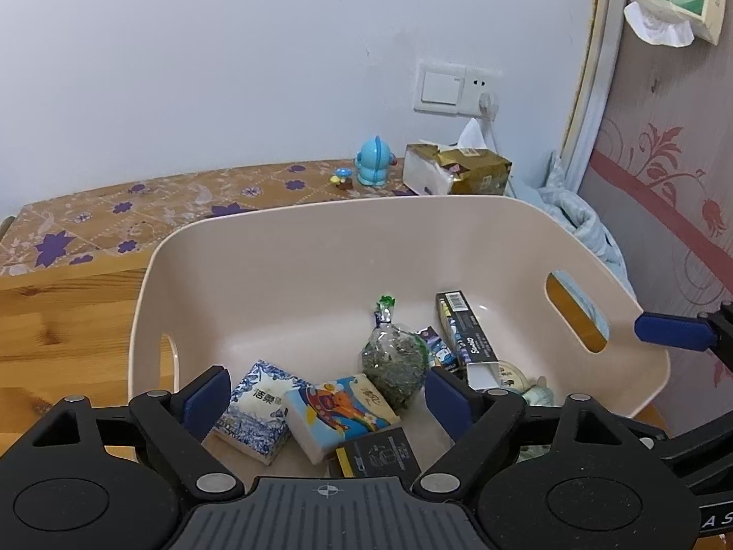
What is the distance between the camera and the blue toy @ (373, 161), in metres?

0.511 m

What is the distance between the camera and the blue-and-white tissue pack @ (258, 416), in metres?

0.239 m

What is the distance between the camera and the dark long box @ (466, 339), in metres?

0.262 m

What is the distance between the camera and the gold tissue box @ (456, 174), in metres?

0.462 m

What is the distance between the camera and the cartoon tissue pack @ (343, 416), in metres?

0.226 m

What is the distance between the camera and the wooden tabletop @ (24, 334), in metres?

0.296 m

